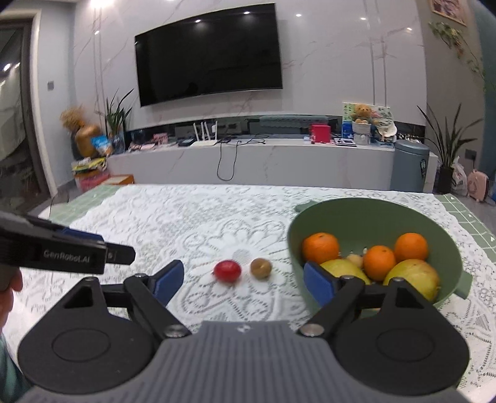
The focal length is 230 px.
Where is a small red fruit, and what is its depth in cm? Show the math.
Location: (226, 270)
Edges: (213, 271), (241, 271)
Apparent span = 241 - 213 = 28 px
Real span ≈ 3.5 cm
Depth = focal length · real span / apparent span = 230 · 3.5 / 28 = 28.8 cm
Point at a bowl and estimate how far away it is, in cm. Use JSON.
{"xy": [360, 223], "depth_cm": 29.4}
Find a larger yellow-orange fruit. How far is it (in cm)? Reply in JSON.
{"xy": [321, 246], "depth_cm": 24.4}
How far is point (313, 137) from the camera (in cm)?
154.1
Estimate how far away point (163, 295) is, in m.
0.10
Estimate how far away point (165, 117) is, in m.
1.87
